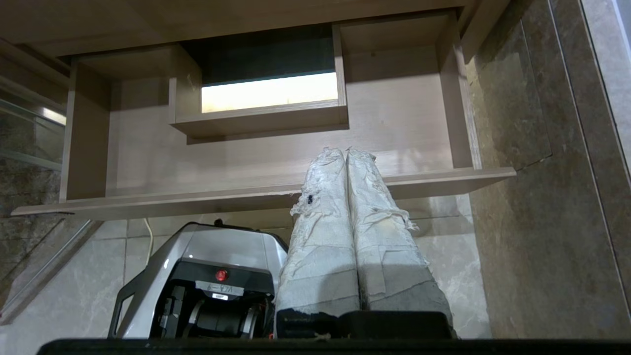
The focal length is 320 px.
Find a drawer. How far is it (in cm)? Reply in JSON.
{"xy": [145, 170], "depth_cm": 85.8}
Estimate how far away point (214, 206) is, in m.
0.708
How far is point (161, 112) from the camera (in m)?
0.884
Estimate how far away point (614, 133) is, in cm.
47.4
